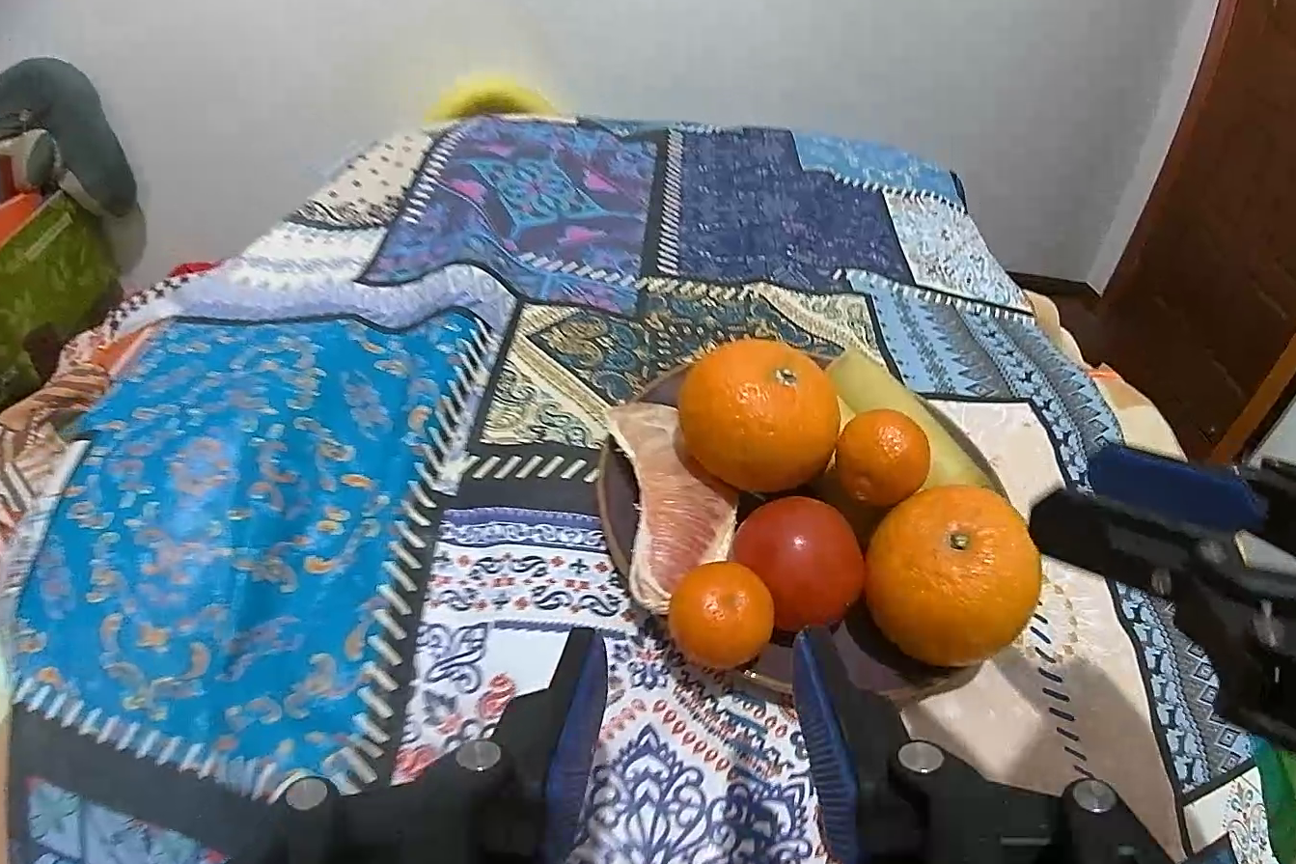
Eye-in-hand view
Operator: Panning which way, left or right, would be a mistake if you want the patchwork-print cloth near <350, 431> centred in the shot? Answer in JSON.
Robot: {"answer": "right"}
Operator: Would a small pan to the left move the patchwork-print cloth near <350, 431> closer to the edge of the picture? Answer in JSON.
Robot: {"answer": "no"}
